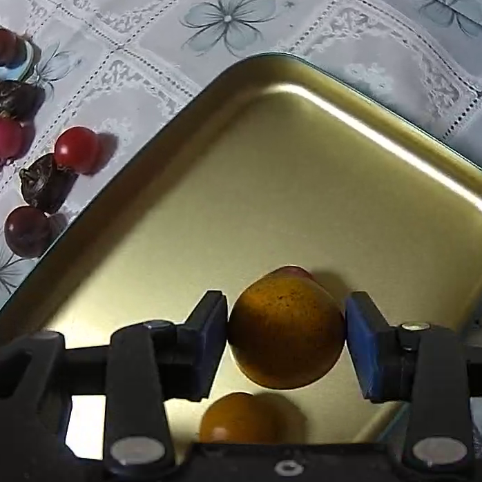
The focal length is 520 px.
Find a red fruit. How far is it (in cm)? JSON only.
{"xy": [77, 150], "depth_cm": 33.4}
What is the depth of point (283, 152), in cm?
32.2
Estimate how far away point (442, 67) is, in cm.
34.0
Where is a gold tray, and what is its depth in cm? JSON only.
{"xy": [280, 165], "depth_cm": 31.9}
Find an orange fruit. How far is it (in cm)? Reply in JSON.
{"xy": [284, 333], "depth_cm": 12.8}
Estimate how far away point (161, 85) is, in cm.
36.3
